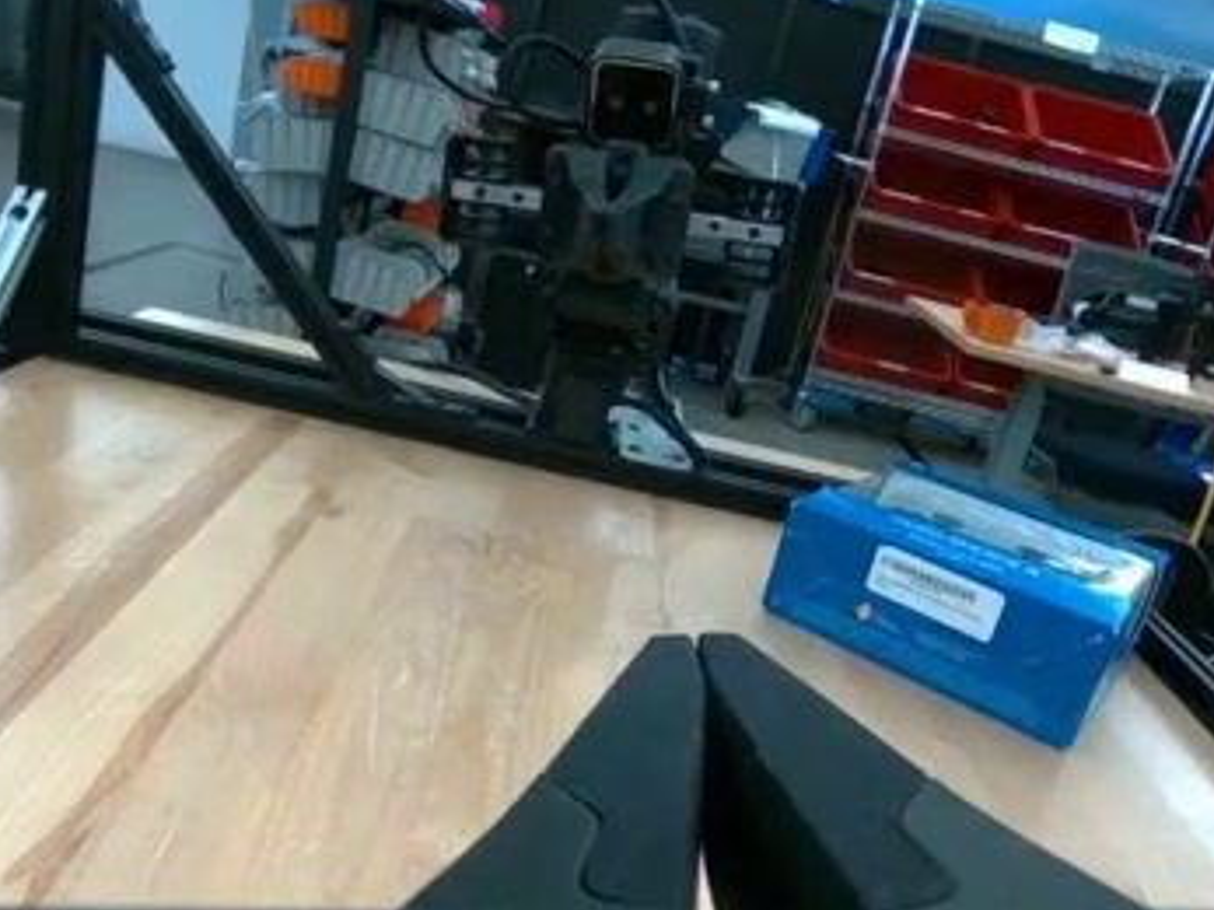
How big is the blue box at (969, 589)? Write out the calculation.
Real size ~ 16.7 cm
Edge pixels: (792, 514), (1124, 656)
Size in pixels = sqrt((1124 - 792)**2 + (656 - 514)**2) = 361 px
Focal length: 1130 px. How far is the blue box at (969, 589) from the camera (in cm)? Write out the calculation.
Distance from the camera = focal length * real size / size in pixels = 1130 * 16.7 / 361 = 52.3 cm
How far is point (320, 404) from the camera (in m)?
0.730
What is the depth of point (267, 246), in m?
0.702
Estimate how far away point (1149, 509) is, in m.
2.983
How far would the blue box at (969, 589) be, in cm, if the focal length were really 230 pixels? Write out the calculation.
Distance from the camera = focal length * real size / size in pixels = 230 * 16.7 / 361 = 10.6 cm
